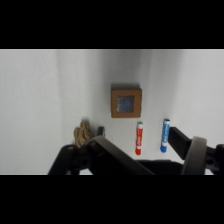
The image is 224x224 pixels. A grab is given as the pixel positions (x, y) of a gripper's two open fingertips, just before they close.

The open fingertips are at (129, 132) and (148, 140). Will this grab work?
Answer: Yes

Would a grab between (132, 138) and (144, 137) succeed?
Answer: Yes

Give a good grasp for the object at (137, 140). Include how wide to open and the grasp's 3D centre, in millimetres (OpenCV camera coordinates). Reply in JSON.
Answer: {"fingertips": [[133, 139], [144, 139]], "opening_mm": 40, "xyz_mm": [94, 92, 432]}

